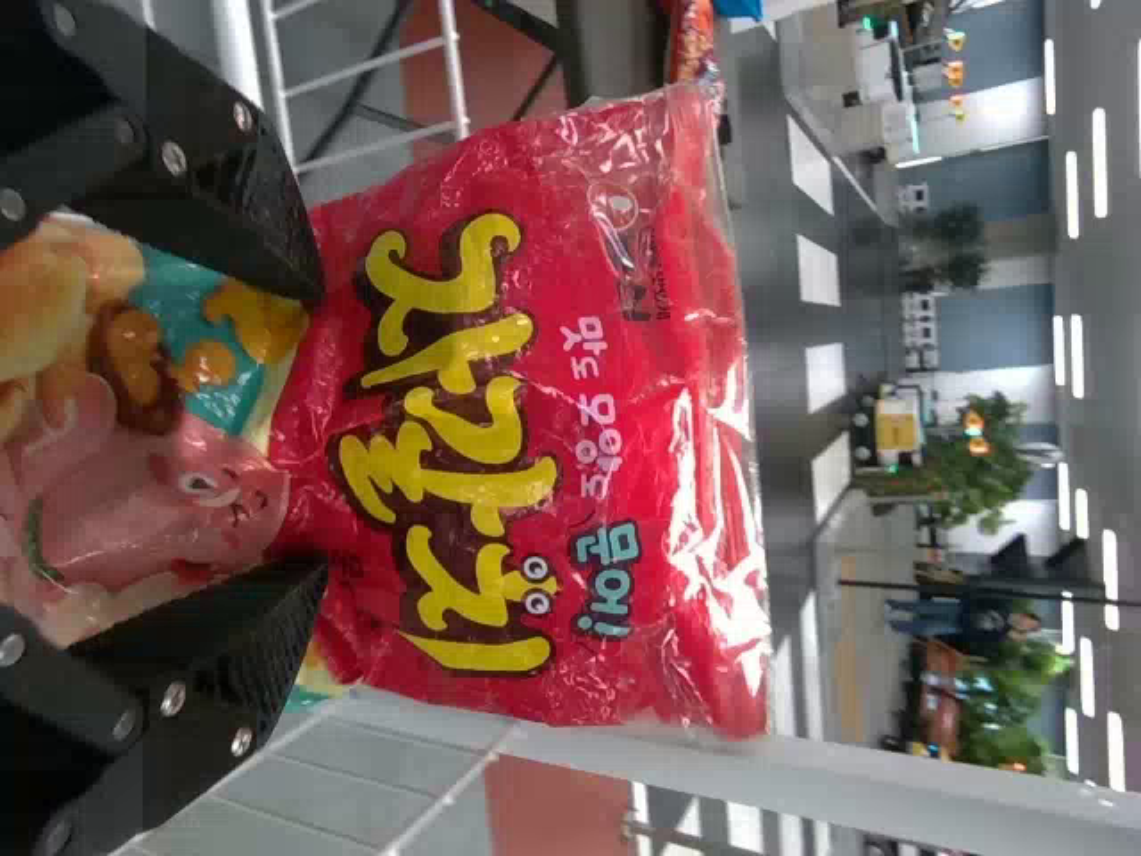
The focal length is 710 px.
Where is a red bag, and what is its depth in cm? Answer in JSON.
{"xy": [512, 441], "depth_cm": 15.6}
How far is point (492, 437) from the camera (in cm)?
15.5
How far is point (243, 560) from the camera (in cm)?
16.0
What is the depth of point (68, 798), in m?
0.093
